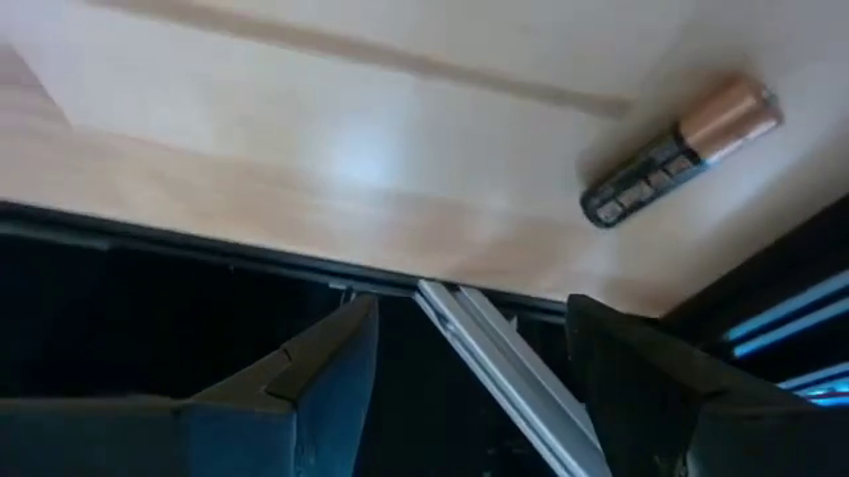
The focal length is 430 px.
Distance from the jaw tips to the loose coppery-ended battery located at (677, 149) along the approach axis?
Looking down the gripper's axis, the fingertips are behind the loose coppery-ended battery located at (677, 149) by 18 millimetres.
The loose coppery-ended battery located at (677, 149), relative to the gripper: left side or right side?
The loose coppery-ended battery located at (677, 149) lies to the gripper's right.
